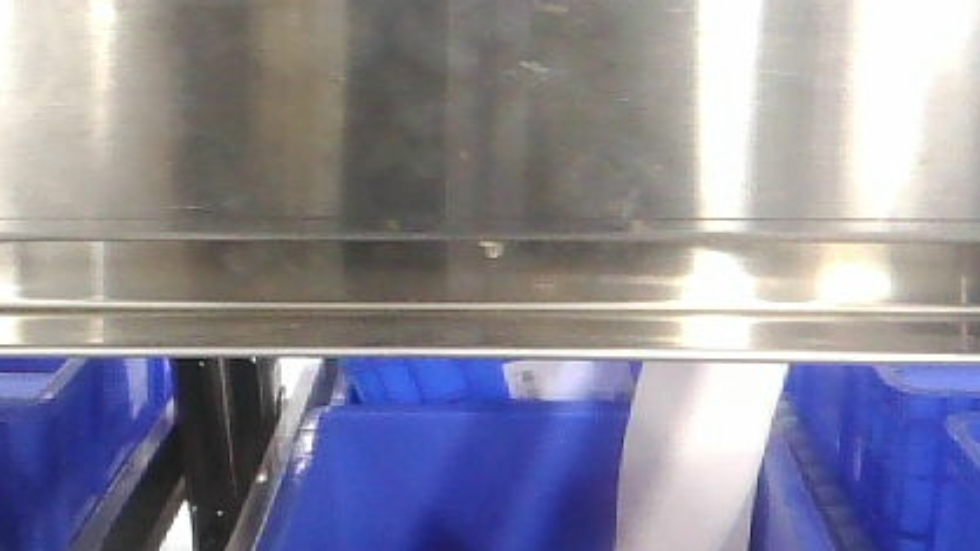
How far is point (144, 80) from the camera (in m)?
0.27
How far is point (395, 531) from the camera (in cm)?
91.4
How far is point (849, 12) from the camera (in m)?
0.26
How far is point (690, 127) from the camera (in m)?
0.26
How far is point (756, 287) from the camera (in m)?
0.31
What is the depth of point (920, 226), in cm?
27.1
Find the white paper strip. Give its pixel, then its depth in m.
(699, 434), 0.842 m
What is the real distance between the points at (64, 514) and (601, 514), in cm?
44.8
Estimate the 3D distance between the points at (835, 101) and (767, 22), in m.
0.02
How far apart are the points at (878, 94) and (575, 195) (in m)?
0.07
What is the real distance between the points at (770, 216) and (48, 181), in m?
0.17
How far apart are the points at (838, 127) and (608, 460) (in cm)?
64.9
